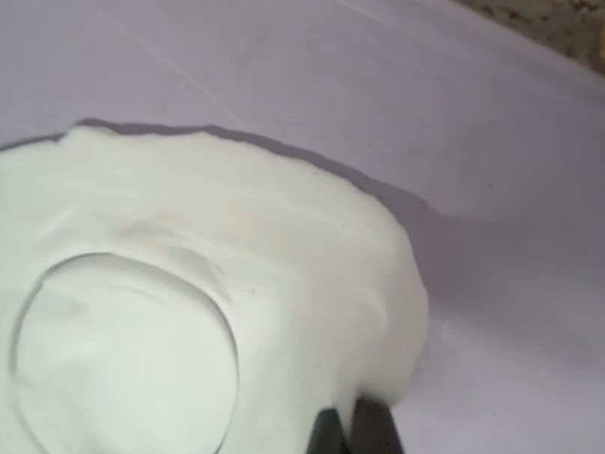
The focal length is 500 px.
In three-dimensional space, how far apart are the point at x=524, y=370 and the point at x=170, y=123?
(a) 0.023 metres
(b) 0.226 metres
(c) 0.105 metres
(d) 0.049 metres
(c) 0.105 metres
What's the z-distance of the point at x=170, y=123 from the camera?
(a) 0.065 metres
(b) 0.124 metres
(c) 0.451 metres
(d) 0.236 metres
(b) 0.124 metres
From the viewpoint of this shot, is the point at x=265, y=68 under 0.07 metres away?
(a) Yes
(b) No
(b) No
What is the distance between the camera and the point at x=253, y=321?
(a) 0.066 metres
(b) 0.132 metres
(b) 0.132 metres
